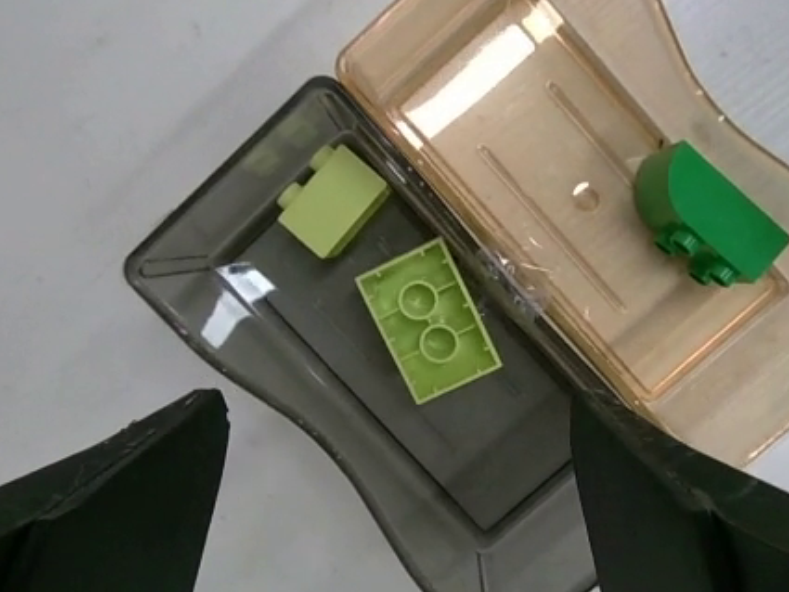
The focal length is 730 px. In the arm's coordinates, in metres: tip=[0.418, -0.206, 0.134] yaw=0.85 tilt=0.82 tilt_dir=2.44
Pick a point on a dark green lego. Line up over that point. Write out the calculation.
Dark green lego: at (702, 218)
Going straight down, the gripper lands at: (411, 355)
Gap right in the image ≈ 0.092 m
Gap up in the image ≈ 0.044 m
Image right, in the arm's axes = (cos(yaw), sin(yaw)) = (cos(0.85), sin(0.85)) = (0.660, 0.751)
Image up, in the arm's axes = (-sin(yaw), cos(yaw)) = (-0.751, 0.660)
Move = gap right × image right + gap up × image up = 0.092 × (0.660, 0.751) + 0.044 × (-0.751, 0.660) = (0.028, 0.098) m
Goal = tip + move = (0.418, -0.206) + (0.028, 0.098) = (0.446, -0.108) m
Length of the move = √(0.028² + 0.098²) = 0.102 m
Already lined up (within 0.02 m)? 0.102 ≥ 0.02, so no
